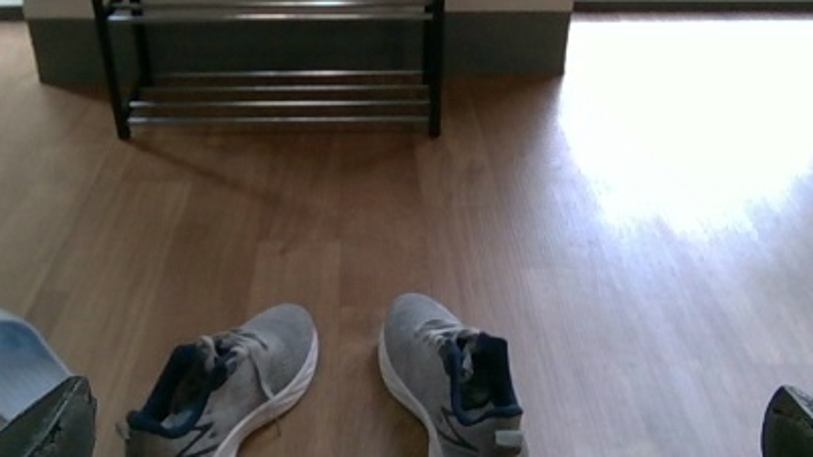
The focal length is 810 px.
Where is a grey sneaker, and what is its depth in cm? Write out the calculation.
Position in the image: (227, 383)
Edges: (162, 375), (244, 438)
Size in pixels = sqrt((244 - 162)^2 + (438 - 375)^2) = 103 px
Actual size: about 9.5 cm
Depth = focal length * actual size / size in pixels = 810 * 9.5 / 103 = 74.7 cm
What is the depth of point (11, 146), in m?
1.263
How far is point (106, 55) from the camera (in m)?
1.312
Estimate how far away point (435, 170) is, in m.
1.181
